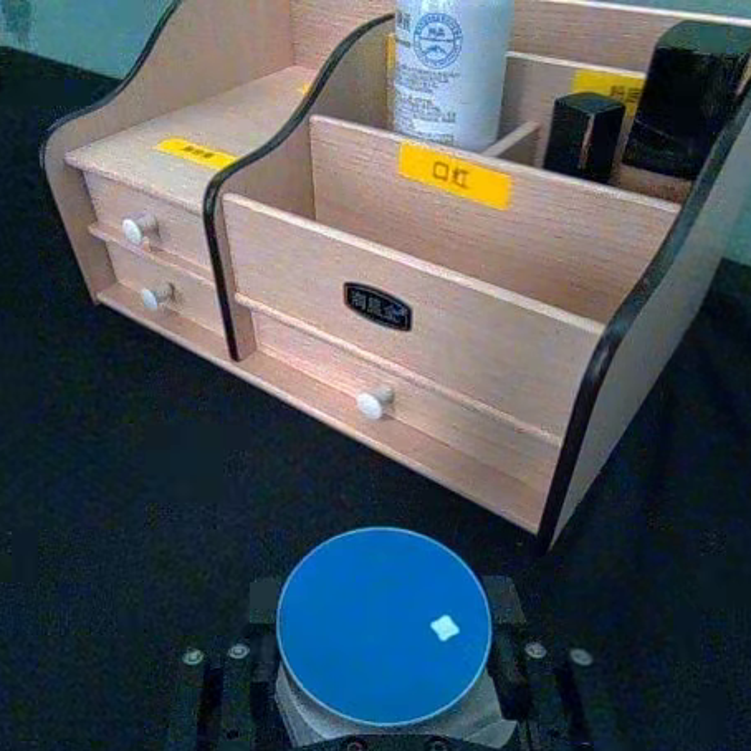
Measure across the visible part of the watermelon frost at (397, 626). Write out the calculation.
Actual size ≈ 4.6 cm
Opposite edges: (277, 626), (492, 626)
Apparent size = 492 - 277 = 215 px
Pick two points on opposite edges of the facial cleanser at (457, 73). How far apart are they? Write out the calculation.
Actual size ≈ 4.3 cm
Opposite edges: (394, 72), (505, 75)
Apparent size = sqrt((505 - 394)^2 + (75 - 72)^2) = 111 px
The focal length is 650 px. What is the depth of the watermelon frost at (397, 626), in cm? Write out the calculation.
Distance = focal length * actual size / apparent size = 650 * 4.6 / 215 = 13.9 cm
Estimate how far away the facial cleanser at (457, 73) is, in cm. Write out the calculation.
Distance = focal length * actual size / apparent size = 650 * 4.3 / 111 = 25.2 cm
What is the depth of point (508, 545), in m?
0.24
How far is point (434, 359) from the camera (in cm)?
23.8
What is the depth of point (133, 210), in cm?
31.2
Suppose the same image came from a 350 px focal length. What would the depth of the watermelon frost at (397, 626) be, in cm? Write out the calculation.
Distance = focal length * actual size / apparent size = 350 * 4.6 / 215 = 7.5 cm
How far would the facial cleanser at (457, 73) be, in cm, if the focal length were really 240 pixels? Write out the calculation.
Distance = focal length * actual size / apparent size = 240 * 4.3 / 111 = 9.3 cm
